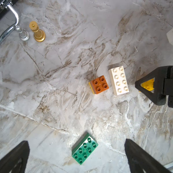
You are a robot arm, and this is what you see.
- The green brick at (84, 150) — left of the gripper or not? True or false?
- False.
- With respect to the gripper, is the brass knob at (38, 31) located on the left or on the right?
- The brass knob at (38, 31)? left.
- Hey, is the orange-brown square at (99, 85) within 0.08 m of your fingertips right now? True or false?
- False.
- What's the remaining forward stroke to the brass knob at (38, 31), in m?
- The brass knob at (38, 31): 0.203 m.
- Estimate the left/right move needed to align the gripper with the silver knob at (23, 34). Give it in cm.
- It's 13.0 cm to the left.
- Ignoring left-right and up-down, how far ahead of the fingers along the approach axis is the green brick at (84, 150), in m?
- Something like 0.088 m.
